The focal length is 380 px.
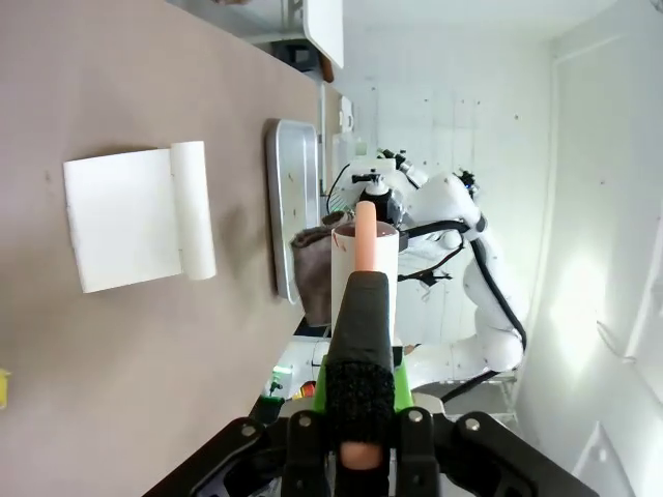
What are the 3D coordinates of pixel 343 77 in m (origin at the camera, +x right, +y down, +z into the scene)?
(0.115, -1.706, 3.366)

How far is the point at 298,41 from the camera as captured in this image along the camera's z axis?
9.881ft

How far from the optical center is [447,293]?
3.502 metres

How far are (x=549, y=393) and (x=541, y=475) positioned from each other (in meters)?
3.673

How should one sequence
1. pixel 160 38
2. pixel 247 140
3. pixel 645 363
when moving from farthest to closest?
pixel 645 363 → pixel 247 140 → pixel 160 38

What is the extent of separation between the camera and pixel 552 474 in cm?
6.9

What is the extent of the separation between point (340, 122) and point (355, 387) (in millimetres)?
2293

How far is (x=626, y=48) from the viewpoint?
1.610 metres

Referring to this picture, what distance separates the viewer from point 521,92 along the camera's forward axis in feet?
9.800

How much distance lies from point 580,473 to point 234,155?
3117 millimetres

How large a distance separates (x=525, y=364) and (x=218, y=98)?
4148 mm

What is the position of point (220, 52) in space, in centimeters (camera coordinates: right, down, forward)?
(-15.0, -27.1, 44.1)

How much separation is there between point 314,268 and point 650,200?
2.239 metres

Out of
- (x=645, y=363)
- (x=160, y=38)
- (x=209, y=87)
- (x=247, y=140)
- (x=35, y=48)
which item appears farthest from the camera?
(x=645, y=363)

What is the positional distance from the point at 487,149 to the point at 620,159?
143.0 centimetres

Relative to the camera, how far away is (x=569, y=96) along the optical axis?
2.580 meters

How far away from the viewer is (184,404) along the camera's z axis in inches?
15.58

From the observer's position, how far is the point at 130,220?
259 millimetres

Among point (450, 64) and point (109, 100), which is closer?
point (109, 100)

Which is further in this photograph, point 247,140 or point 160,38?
point 247,140

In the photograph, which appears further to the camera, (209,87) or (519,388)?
(519,388)

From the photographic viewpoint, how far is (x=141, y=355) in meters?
0.324

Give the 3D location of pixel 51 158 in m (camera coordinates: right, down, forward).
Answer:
(-0.200, -0.068, 0.210)
